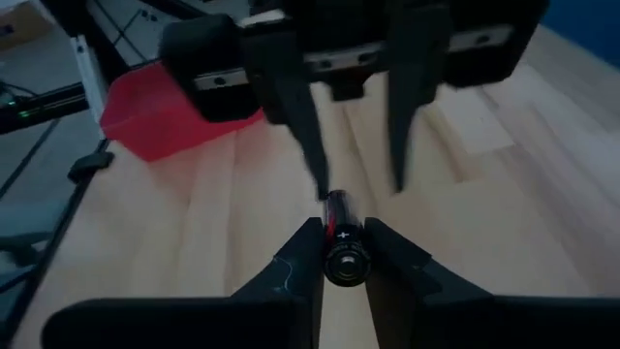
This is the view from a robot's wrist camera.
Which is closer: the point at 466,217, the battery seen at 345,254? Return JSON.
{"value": "battery seen at 345,254"}
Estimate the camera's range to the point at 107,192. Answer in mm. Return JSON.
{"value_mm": 371}
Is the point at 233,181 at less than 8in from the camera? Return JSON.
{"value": false}
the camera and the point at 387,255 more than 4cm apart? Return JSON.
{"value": true}
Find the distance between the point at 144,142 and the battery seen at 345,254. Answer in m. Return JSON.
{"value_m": 0.352}
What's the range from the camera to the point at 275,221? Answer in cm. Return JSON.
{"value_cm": 28.3}
